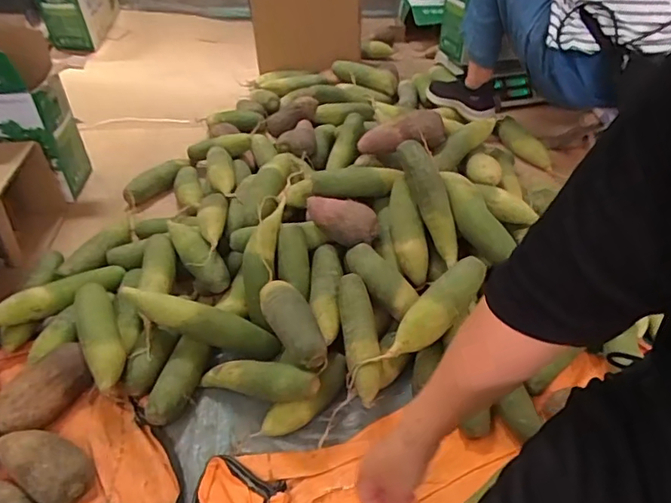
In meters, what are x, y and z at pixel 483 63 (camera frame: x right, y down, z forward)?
(0.384, -0.485, 1.316)

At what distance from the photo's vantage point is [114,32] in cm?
205.5

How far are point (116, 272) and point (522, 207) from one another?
0.743 meters

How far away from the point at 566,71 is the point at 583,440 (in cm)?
88.9

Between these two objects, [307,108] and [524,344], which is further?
[307,108]

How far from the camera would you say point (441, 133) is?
990 millimetres

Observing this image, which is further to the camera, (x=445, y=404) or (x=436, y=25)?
(x=436, y=25)

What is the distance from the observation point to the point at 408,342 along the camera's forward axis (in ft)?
2.387

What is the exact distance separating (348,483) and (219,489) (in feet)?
0.572

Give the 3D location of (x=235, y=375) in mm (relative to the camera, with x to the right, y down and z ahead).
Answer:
(-148, 186, 760)

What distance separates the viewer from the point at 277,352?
0.849 m

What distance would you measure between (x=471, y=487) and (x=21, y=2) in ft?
7.951

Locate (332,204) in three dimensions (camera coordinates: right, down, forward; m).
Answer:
(-0.003, -0.083, 0.905)

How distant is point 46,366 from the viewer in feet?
2.540

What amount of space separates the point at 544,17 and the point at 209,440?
41.34 inches

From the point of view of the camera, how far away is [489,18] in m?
1.258

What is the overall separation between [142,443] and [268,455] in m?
0.179

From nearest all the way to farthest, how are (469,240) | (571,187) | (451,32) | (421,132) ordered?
1. (571,187)
2. (469,240)
3. (421,132)
4. (451,32)

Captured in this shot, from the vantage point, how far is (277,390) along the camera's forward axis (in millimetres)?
713

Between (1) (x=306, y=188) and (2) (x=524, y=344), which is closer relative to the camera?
(2) (x=524, y=344)

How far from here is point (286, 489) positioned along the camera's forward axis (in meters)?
0.676

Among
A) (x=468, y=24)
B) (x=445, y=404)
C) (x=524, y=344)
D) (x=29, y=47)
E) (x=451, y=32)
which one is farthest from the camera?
(x=451, y=32)

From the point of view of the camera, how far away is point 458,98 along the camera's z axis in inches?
55.84
